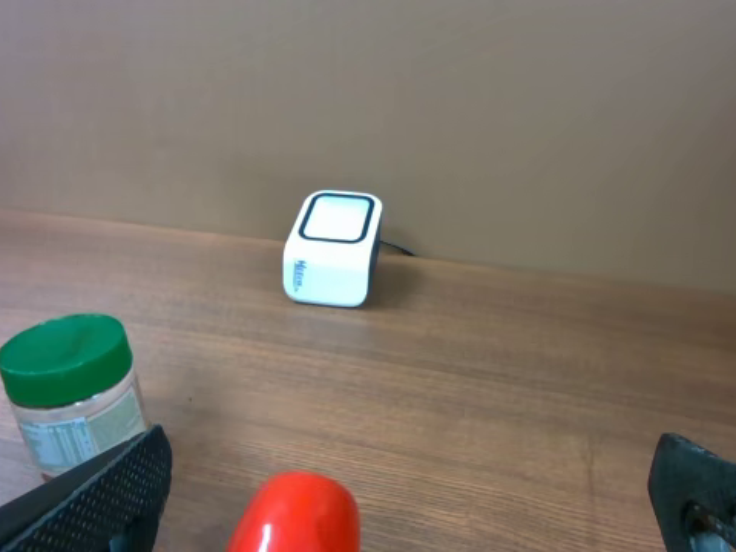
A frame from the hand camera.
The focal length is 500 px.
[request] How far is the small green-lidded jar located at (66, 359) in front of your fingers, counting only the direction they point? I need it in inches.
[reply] 6.2 in
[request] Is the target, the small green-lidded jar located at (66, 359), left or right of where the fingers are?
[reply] left
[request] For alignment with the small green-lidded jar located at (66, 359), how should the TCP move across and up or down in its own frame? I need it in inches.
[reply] left 7.6 in and down 3.4 in
